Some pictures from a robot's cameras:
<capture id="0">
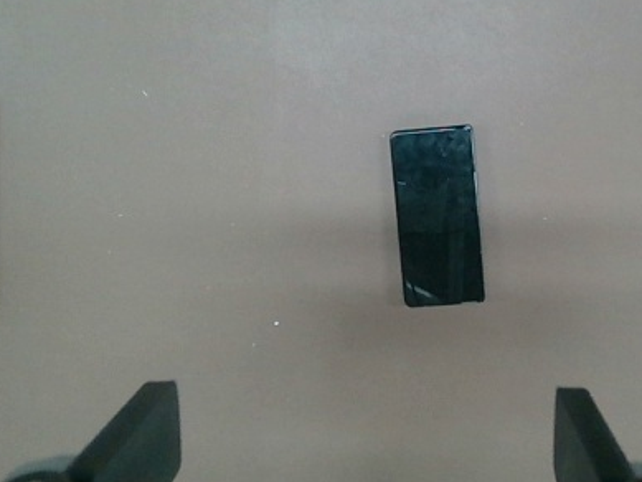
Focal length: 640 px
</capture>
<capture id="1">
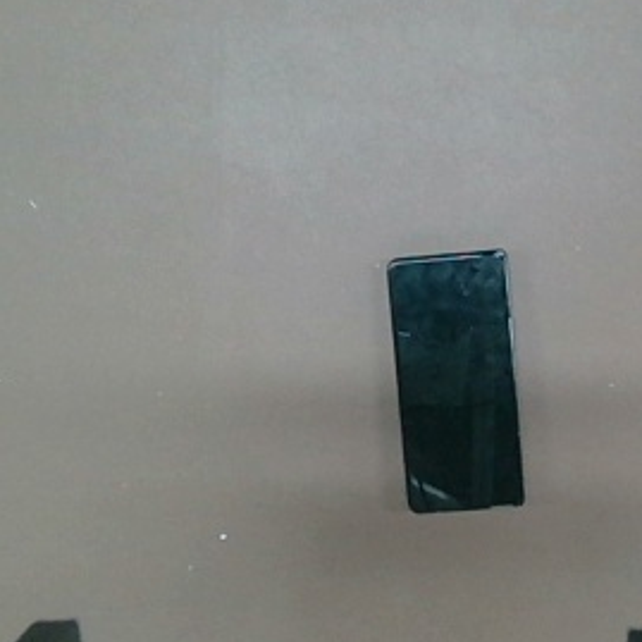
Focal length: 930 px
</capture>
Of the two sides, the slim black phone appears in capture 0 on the right.
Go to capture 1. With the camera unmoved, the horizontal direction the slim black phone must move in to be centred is left.
